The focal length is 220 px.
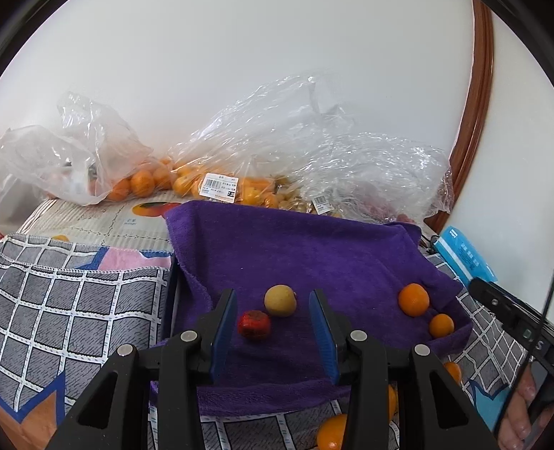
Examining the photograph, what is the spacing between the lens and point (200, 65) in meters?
0.283

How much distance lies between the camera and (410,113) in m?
0.406

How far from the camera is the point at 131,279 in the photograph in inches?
6.46

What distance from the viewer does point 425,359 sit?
0.054 meters

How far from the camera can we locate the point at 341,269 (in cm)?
25.3

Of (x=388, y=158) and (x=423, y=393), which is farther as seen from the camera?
(x=388, y=158)

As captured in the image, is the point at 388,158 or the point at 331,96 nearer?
the point at 388,158

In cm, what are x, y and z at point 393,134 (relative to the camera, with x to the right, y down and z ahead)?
(27.1, -21.6, 42.9)

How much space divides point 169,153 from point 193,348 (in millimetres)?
342

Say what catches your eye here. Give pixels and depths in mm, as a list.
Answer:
- yellow fruit (280,300): 167 mm
- small red fruit (254,324): 143 mm
- purple towel (313,248): 276 mm

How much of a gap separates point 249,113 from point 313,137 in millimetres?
116

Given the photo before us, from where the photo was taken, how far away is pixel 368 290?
0.752ft

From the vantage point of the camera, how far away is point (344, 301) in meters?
0.208

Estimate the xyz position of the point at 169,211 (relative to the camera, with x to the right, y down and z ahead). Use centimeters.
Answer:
(-11.9, -1.7, 22.2)

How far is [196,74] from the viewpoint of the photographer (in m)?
0.290

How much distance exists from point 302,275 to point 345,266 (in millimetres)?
66

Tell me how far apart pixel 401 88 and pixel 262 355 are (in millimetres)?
556

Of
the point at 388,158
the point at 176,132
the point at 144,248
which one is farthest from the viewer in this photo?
the point at 176,132
